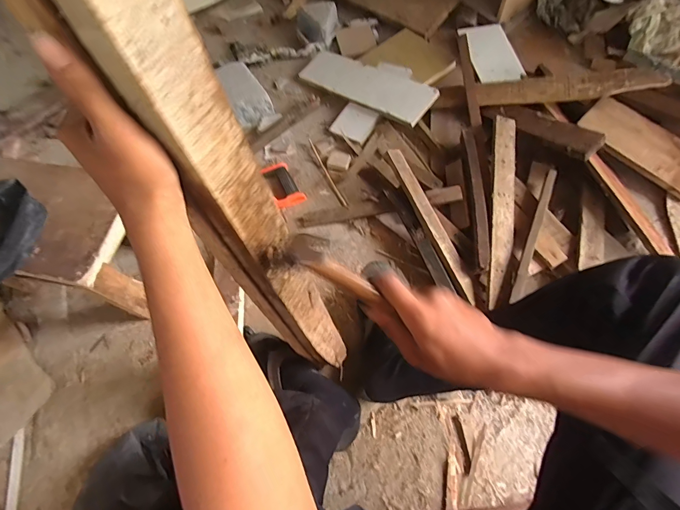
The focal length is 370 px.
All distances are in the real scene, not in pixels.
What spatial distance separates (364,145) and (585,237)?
1.790 feet

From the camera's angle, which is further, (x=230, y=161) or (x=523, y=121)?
(x=523, y=121)

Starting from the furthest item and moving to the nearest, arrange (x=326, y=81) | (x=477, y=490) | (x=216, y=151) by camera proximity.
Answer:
(x=326, y=81) > (x=477, y=490) > (x=216, y=151)

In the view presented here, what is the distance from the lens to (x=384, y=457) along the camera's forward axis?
0.702 m

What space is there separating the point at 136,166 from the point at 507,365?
0.333 meters

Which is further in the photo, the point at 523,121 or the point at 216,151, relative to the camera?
the point at 523,121

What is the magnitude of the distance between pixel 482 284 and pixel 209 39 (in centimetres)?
111.6

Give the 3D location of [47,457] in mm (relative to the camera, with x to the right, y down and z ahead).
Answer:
(-551, 383, 697)

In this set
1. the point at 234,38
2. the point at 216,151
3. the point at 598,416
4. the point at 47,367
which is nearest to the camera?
the point at 216,151

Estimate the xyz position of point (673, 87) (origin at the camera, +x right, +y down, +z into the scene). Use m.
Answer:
(0.754, -0.379, 0.836)

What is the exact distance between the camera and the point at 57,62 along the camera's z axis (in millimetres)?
204

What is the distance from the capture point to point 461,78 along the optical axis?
3.233 feet

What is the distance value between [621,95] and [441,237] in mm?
588

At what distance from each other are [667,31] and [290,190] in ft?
3.414

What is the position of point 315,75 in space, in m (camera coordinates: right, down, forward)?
(-0.069, -0.515, 1.059)

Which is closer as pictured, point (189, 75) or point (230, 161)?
point (189, 75)

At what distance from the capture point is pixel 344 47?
1140 millimetres

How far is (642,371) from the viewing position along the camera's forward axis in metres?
0.315

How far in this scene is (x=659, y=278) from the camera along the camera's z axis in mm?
471

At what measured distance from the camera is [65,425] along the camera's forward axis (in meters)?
0.729

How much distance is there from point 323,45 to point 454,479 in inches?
45.97

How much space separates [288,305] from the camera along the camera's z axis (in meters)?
0.455

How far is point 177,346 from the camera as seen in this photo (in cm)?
24.3
